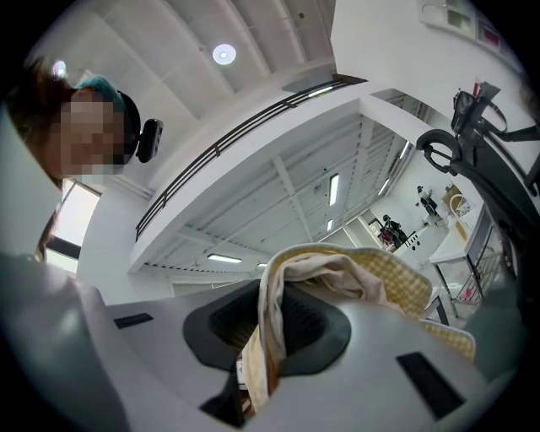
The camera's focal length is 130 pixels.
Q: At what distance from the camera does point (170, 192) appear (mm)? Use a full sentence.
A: Seen from the camera, point (170, 192) lies at a depth of 2210 mm.
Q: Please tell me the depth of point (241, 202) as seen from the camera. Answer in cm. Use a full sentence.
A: Point (241, 202) is at a depth of 218.8 cm.
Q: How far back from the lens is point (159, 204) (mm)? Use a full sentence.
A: From the lens, point (159, 204) is about 2254 mm away.
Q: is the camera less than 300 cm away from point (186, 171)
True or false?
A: true
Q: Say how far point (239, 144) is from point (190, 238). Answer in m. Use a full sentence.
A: Between point (239, 144) and point (190, 238), the distance is 1.777 m.
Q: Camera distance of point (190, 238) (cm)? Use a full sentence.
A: The camera is separated from point (190, 238) by 206.1 cm.
